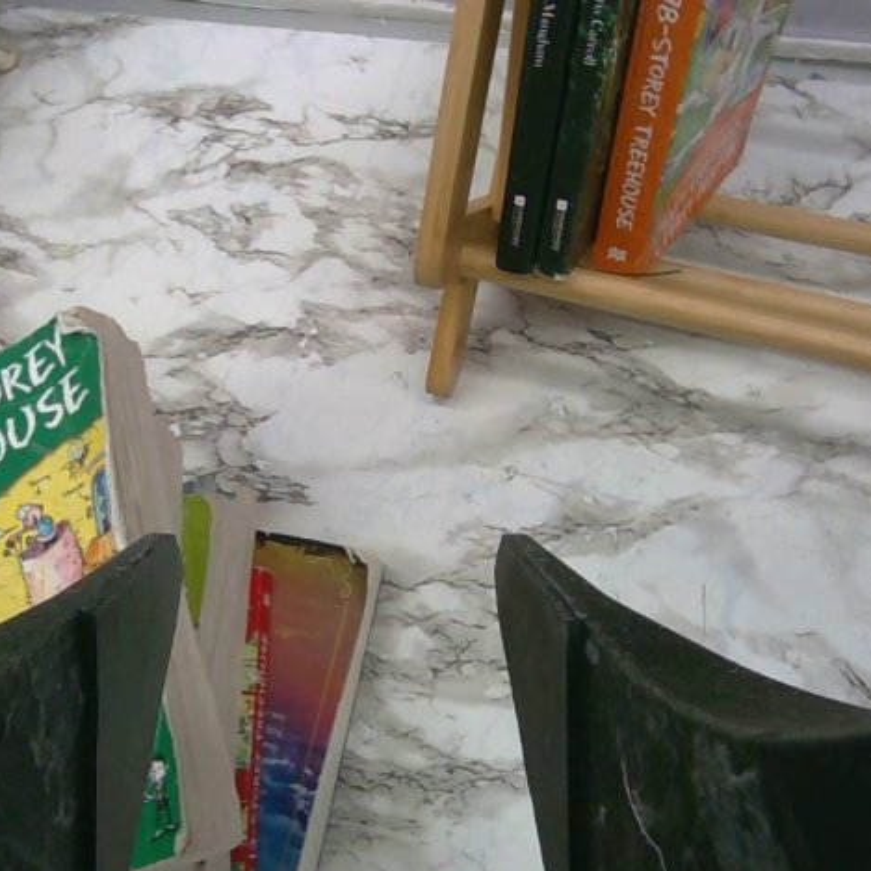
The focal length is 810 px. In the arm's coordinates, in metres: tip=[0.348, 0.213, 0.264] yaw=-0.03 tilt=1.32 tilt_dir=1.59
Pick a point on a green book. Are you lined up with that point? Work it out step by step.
Green book: pixel (597, 73)
Spot straight below the gripper: (436, 715)
Gap right in the image ≈ 0.078 m
Gap up in the image ≈ 0.191 m
Image right, in the arm's axes = (cos(yaw), sin(yaw)) = (cos(-0.03), sin(-0.03)) = (1.000, -0.030)
Image up, in the arm's axes = (-sin(yaw), cos(yaw)) = (0.030, 1.000)
Move = gap right × image right + gap up × image up = 0.078 × (1.000, -0.030) + 0.191 × (0.030, 1.000) = (0.084, 0.189) m
Goal = tip + move = (0.348, 0.213) + (0.084, 0.189) = (0.432, 0.402) m
Distance to move = √(0.084² + 0.189²) = 0.207 m
Lined up (within 0.02 m)? 0.207 ≥ 0.02, so no
